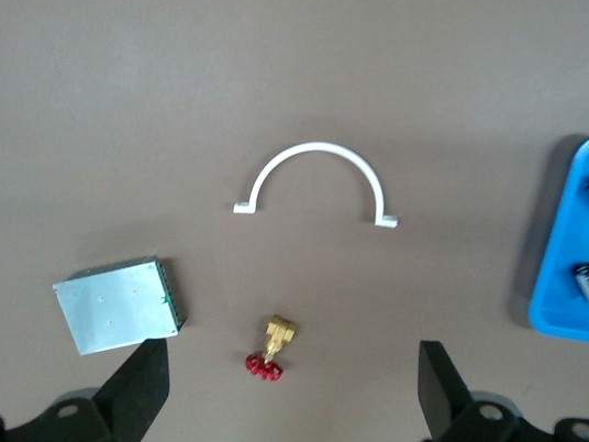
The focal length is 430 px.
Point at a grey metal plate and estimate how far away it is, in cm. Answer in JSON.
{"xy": [119, 302], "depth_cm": 51.9}
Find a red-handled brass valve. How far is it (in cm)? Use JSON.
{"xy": [270, 344], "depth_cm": 54.9}
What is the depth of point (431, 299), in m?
0.567
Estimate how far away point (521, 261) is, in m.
0.559
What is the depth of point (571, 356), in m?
0.590
